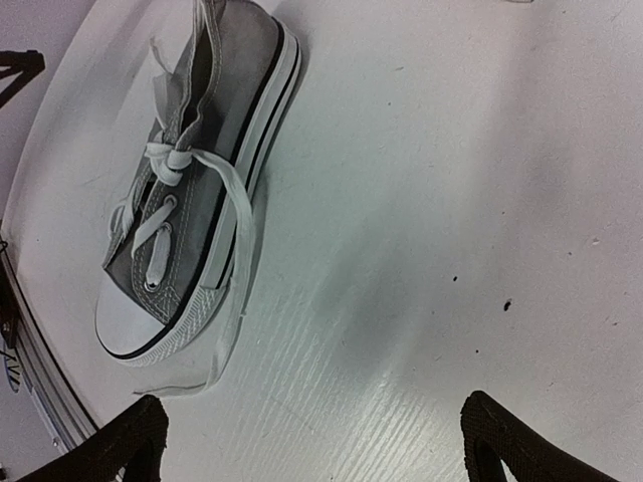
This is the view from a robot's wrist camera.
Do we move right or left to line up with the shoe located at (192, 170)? Left
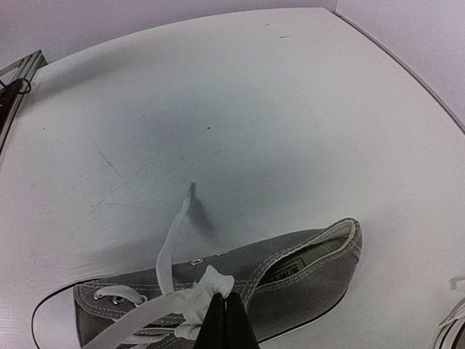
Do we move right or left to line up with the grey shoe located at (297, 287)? Right
